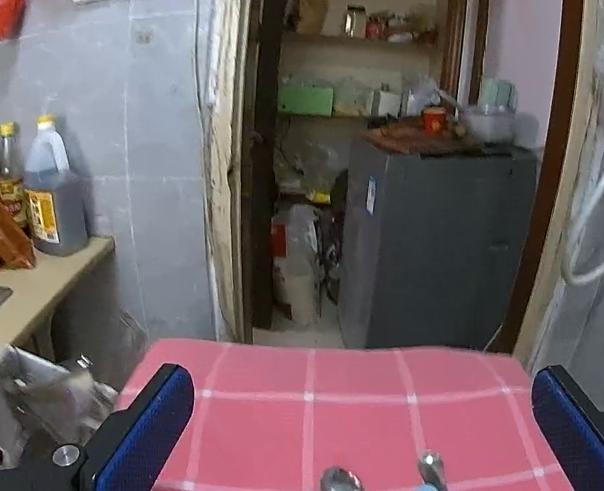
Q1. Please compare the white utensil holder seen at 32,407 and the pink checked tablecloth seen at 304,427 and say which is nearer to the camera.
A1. The white utensil holder

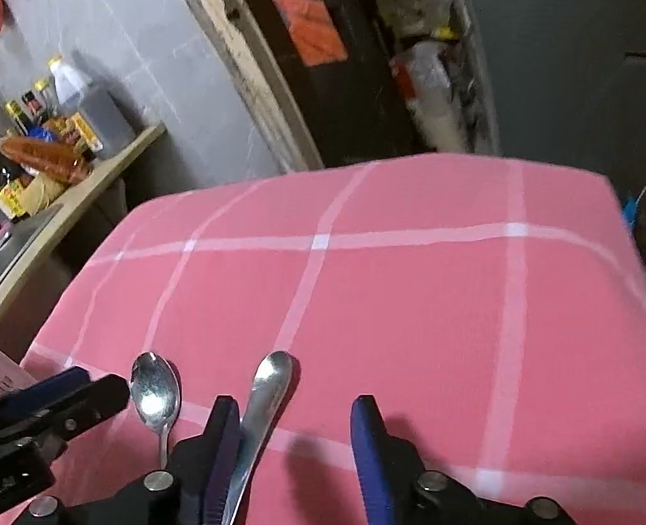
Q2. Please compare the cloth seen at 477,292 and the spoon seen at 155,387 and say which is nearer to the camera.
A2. The cloth

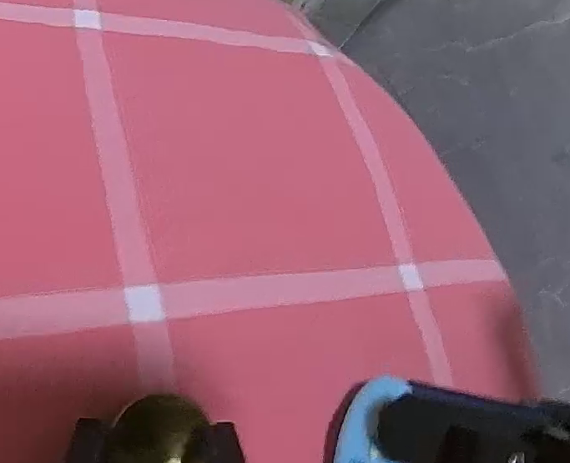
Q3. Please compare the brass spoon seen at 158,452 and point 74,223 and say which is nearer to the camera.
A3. The brass spoon seen at 158,452

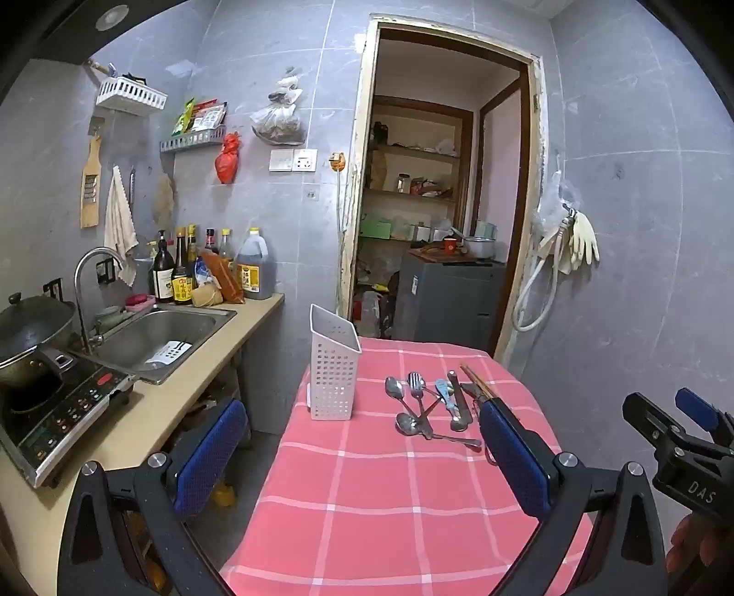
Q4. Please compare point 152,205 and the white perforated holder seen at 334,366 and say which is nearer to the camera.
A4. The white perforated holder seen at 334,366

